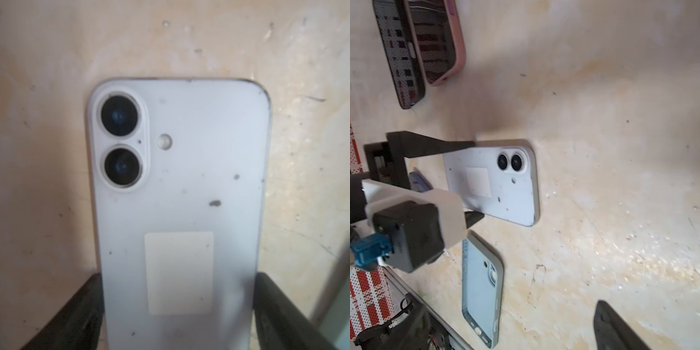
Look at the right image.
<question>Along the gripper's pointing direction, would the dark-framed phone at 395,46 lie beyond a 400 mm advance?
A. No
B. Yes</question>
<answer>A.</answer>
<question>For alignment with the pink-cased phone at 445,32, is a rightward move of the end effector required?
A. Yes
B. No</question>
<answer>B.</answer>
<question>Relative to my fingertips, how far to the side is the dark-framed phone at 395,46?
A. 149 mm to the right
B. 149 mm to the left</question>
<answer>B.</answer>
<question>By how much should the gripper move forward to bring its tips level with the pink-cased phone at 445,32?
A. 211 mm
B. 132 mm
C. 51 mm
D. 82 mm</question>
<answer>A.</answer>
